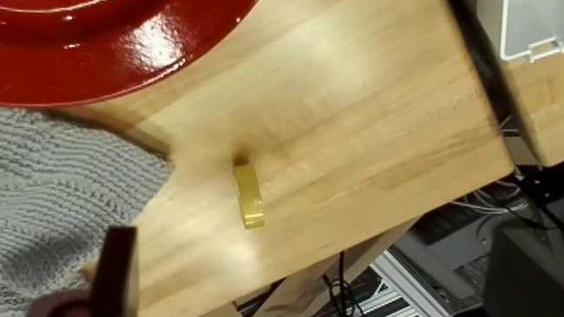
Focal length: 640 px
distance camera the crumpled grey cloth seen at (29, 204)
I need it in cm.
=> 42.0 centimeters
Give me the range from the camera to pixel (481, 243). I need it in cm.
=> 217.8 centimeters
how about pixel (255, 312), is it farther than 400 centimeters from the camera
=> No
